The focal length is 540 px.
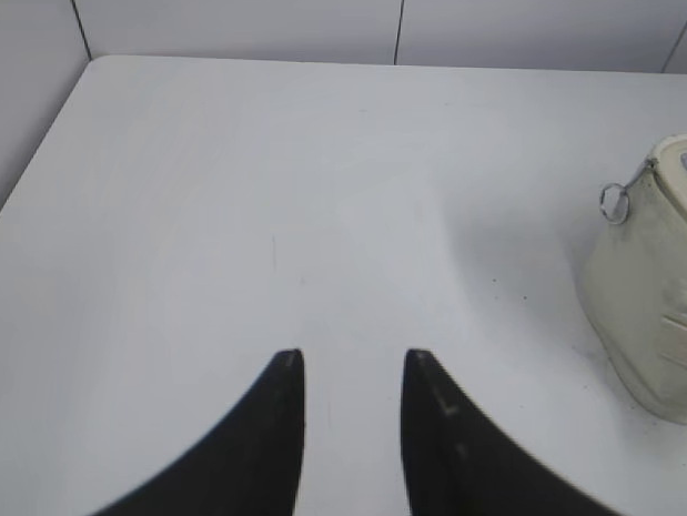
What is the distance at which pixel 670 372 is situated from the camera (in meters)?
0.37

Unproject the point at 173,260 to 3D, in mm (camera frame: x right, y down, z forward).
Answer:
(-145, 2, 467)

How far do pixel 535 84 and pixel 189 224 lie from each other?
469 mm

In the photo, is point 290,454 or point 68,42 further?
point 68,42

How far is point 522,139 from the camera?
2.005 feet

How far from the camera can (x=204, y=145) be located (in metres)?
0.57

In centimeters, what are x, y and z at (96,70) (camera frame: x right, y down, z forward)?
(-30.4, -23.1, 66.9)

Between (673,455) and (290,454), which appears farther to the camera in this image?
(673,455)

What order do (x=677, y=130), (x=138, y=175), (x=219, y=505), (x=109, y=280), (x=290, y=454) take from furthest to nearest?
(x=677, y=130) → (x=138, y=175) → (x=109, y=280) → (x=290, y=454) → (x=219, y=505)

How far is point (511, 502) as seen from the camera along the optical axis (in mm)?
68

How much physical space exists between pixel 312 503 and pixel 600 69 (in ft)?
2.34

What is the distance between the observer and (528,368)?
0.41 metres

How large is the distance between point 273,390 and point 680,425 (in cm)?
39.3

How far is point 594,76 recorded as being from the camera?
0.71 m

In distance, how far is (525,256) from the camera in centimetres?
49.0

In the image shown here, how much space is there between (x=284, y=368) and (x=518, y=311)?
37.7 centimetres

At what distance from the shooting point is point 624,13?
2.344 feet

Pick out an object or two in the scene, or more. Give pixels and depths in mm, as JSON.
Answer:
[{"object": "bag", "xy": [652, 315], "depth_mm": 371}]
